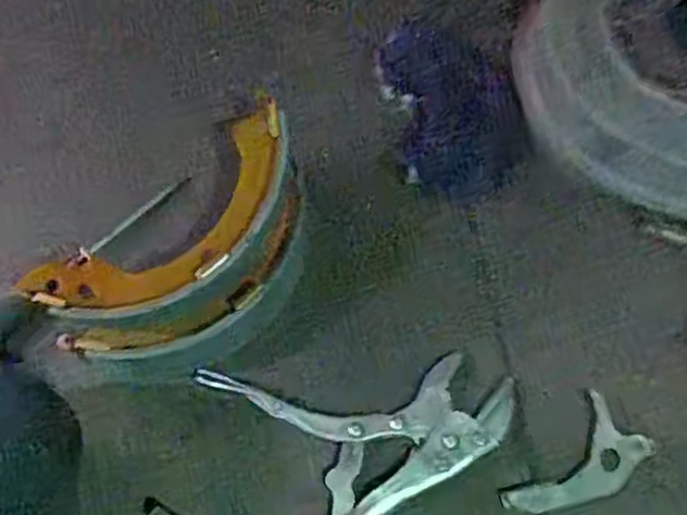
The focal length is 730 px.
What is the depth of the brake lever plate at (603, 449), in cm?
49.8
